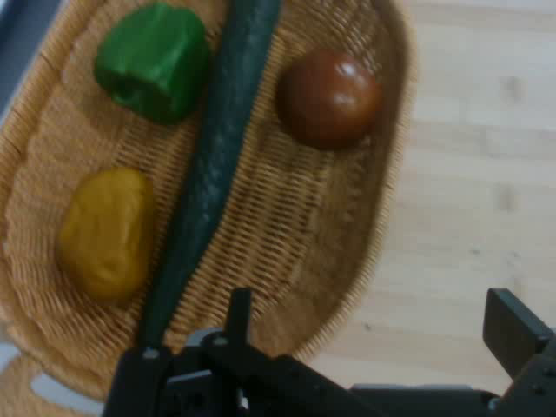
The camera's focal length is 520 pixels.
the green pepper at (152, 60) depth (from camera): 0.39 m
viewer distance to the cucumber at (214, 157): 0.38 m
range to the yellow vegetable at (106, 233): 0.36 m
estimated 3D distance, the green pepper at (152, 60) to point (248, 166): 0.11 m
